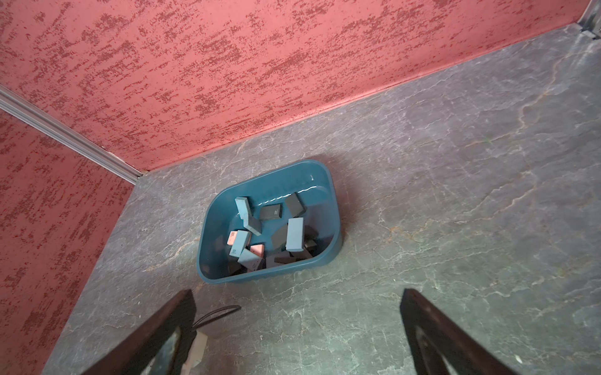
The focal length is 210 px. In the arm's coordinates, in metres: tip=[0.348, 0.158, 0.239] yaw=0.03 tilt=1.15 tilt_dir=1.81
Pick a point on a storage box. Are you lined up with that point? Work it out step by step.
Storage box: pixel (265, 272)
Where the gripper would land if lowered vertically: (374, 334)
Error right in the image: about -0.120 m
Error up in the image: about 0.064 m
Image right, in the arm's axes = (cos(yaw), sin(yaw)) = (cos(0.03), sin(0.03)) = (1.000, 0.030)
Image up, in the arm's axes = (-sin(yaw), cos(yaw)) = (-0.030, 1.000)
Move = error right * image right + error up * image up = -0.120 * (1.000, 0.030) + 0.064 * (-0.030, 1.000) = (-0.122, 0.060) m
Target = tip + move = (0.348, 0.158) + (-0.122, 0.060) = (0.226, 0.218) m
Length of the move = sqrt((-0.122)^2 + 0.060^2) = 0.136 m
Lined up (within 0.02 m)? 0.136 >= 0.02, so no
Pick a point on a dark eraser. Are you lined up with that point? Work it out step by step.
Dark eraser: pixel (272, 212)
Where the gripper would land if lowered vertically: (374, 334)
Error right in the image: about -0.150 m
Error up in the image: about 0.185 m
Image right, in the arm's axes = (cos(yaw), sin(yaw)) = (cos(0.03), sin(0.03)) = (1.000, 0.030)
Image up, in the arm's axes = (-sin(yaw), cos(yaw)) = (-0.030, 1.000)
Move = error right * image right + error up * image up = -0.150 * (1.000, 0.030) + 0.185 * (-0.030, 1.000) = (-0.156, 0.180) m
Target = tip + move = (0.348, 0.158) + (-0.156, 0.180) = (0.192, 0.338) m
Length of the move = sqrt((-0.156)^2 + 0.180^2) = 0.238 m
Lined up (within 0.02 m)? 0.238 >= 0.02, so no
